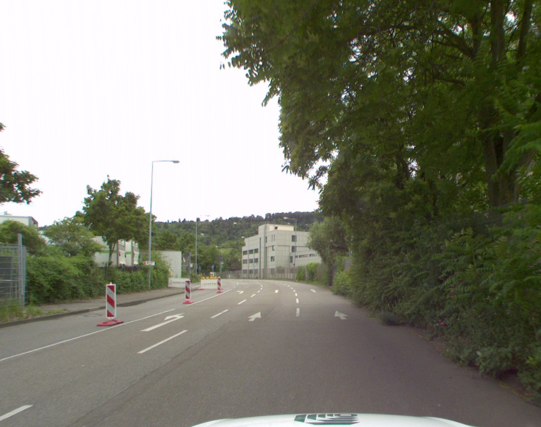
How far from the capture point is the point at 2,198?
15534 mm

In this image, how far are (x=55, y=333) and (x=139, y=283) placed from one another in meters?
21.3

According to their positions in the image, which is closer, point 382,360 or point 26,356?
point 382,360

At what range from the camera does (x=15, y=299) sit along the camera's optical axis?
14.0 m

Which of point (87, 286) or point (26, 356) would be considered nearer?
point (26, 356)

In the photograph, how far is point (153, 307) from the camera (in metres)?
20.3

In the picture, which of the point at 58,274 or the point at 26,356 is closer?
the point at 26,356

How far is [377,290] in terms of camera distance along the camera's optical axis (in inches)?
486

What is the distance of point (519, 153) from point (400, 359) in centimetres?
400

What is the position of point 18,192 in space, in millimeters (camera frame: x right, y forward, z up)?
(-9702, 16916, 650)

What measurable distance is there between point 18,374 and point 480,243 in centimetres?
758

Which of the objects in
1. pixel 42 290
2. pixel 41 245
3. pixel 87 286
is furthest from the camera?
pixel 87 286

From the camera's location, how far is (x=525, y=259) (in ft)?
12.6

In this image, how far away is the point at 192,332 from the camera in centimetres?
1044

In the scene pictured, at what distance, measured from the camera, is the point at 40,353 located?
823 centimetres

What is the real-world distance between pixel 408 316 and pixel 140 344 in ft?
21.8

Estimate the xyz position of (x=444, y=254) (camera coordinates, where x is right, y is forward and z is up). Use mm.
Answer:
(3229, 6717, -734)

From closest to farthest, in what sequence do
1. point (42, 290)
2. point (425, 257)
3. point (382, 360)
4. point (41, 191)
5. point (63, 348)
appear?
point (382, 360) < point (425, 257) < point (63, 348) < point (41, 191) < point (42, 290)

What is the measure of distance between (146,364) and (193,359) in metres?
0.78

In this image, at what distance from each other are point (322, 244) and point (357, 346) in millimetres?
29163

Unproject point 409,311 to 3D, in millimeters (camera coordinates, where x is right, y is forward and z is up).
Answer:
(3571, 9219, -2438)

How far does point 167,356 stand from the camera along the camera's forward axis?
7443 mm

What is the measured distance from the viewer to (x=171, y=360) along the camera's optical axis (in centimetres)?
700
